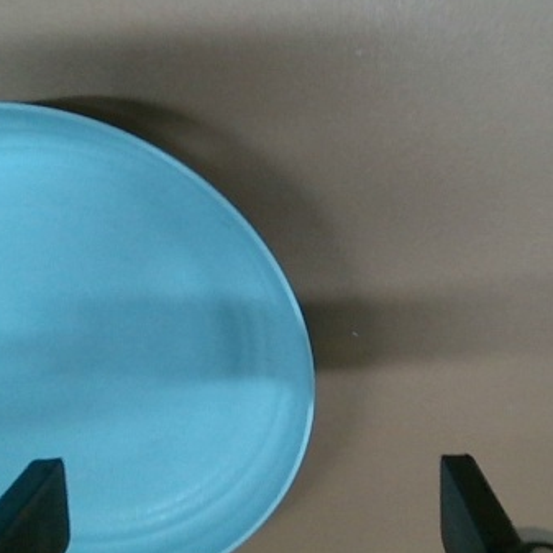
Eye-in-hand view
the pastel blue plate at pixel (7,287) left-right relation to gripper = left
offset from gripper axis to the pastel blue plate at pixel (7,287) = left by 98 mm, up by 30 mm
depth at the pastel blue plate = 238 mm
